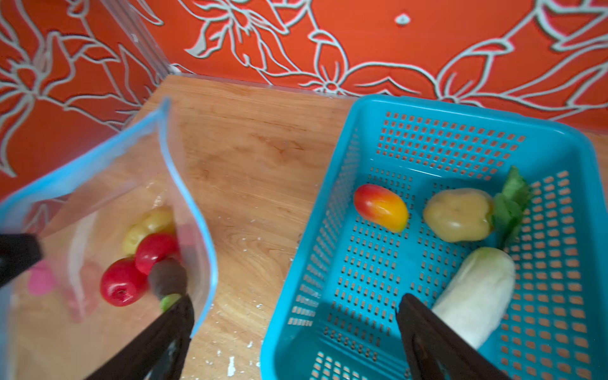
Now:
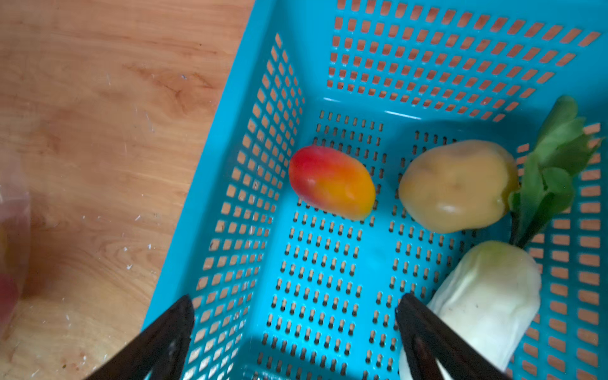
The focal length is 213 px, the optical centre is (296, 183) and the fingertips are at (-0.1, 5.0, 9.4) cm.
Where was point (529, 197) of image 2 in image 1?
[501, 218]
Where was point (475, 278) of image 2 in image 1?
[473, 265]
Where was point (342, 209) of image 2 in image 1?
[386, 225]
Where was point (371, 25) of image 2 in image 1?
[404, 124]
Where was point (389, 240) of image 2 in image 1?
[418, 249]
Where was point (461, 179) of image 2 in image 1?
[460, 206]
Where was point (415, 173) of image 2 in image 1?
[432, 204]
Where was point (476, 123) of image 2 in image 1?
[474, 180]
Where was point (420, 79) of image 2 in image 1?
[433, 152]
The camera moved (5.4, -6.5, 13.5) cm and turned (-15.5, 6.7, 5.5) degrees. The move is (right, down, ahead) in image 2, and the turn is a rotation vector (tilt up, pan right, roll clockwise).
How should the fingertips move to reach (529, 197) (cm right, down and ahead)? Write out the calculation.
In image 1: (501, 218)
Lens distortion: small
Without the rotation = (501, 218) rotated by (15.5, -6.7, -5.5) degrees = (458, 143)
Disparity in x = 458 - 529 = -71 px
Pixels from centre = 458 - 296 = 162 px
Depth = (focal length × move right - pixels from centre × move ahead) / disparity = (213 × 5.4 - 162 × 13.5) / (-71) = (1150.2 - 2187) / (-71) = -1036.8 / (-71) = 14.6 cm
Right of the camera = (x - centre x) × depth / focal length = (529 - 296) × 14.6 / 213 = 16.0 cm
Down from the camera = (y - centre y) × depth / focal length = (197 - 183) × 14.6 / 213 = 1.0 cm
Offset = (right, down, depth) - fingertips = (16.0, 1.0, 14.6) - (-0.1, 5.0, 9.4) = (16.1, -4.0, 5.2) cm
Between the fingers? no
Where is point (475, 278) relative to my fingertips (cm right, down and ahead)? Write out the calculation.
In image 1: (473, 265)
Lens distortion: small
Without the rotation = (473, 265) rotated by (15.5, -6.7, -5.5) degrees = (430, 186)
Disparity in y = 186 - 278 = -92 px
Pixels from centre = 186 - 183 = 3 px
Depth = (focal length × move down - pixels from centre × move ahead) / disparity = (213 × (-6.5) - 3 × 13.5) / (-92) = (-1384.5 - 40.5) / (-92) = -1425 / (-92) = 15.5 cm
Right of the camera ≈ 13.1 cm
Down from the camera ≈ 6.4 cm
Offset = (right, down, depth) - fingertips = (13.1, 6.4, 15.5) - (-0.1, 5.0, 9.4) = (13.2, 1.4, 6.1) cm
Between the fingers? no
